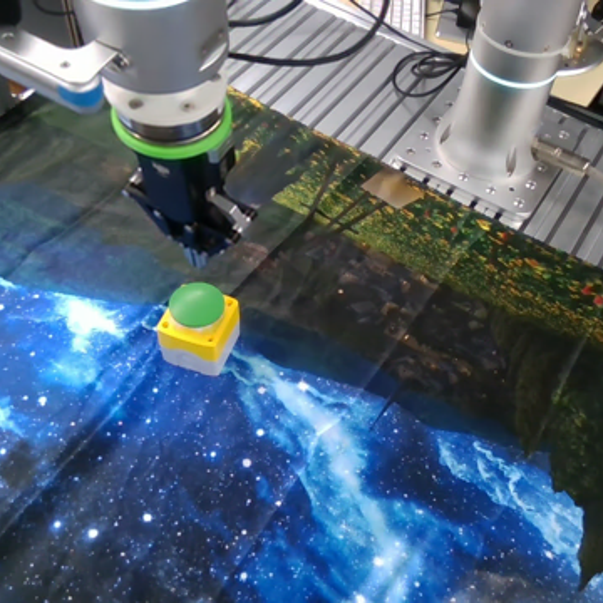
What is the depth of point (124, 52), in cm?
47.9
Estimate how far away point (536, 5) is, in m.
0.924
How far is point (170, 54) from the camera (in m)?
0.483
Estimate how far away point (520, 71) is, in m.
0.995
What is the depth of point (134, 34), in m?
0.465
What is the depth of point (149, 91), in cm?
50.6
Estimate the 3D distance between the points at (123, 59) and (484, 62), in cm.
63.3
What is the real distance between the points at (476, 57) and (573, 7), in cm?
14.5
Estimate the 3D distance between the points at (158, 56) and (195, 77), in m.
0.032
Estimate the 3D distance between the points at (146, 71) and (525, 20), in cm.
59.4
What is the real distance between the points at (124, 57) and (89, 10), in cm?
3.3
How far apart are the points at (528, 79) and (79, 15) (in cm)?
66.4
